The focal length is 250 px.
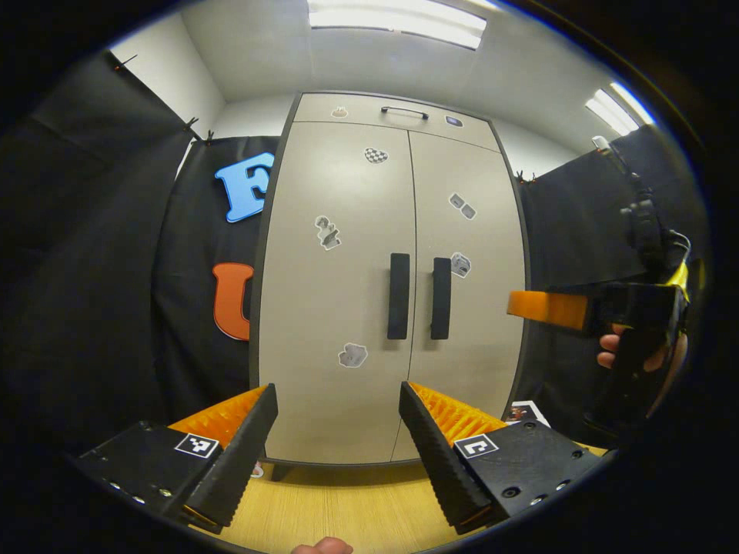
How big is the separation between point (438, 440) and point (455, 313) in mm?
288

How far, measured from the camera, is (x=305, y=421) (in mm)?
317

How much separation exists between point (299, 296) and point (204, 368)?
1.988 ft

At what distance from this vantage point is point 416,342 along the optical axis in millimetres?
339

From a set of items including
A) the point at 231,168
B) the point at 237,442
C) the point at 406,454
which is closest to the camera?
the point at 237,442

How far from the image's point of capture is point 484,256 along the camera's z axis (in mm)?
363

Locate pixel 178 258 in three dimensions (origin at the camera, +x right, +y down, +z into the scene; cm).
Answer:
(-61.3, -7.0, 61.7)

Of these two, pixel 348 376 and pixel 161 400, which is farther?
pixel 161 400

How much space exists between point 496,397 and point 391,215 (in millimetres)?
395

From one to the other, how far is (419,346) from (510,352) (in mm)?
170

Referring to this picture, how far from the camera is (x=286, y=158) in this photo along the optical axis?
1.201 ft

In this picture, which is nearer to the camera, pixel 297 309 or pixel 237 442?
pixel 237 442

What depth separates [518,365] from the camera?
353 mm

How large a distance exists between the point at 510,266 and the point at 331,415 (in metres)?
0.398

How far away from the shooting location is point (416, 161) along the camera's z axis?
38.2 centimetres

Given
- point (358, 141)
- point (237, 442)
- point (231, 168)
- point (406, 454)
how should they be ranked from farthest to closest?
point (231, 168), point (358, 141), point (406, 454), point (237, 442)

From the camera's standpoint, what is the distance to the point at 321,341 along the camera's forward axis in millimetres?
339

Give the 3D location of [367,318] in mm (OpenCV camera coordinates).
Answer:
(-2, 68, 353)

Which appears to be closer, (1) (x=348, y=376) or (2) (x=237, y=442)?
(2) (x=237, y=442)

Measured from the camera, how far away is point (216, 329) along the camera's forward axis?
65.4 centimetres

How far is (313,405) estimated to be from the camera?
0.323 meters

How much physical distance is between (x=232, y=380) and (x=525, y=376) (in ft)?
3.914

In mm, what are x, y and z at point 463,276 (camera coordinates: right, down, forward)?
(142, -1, 354)
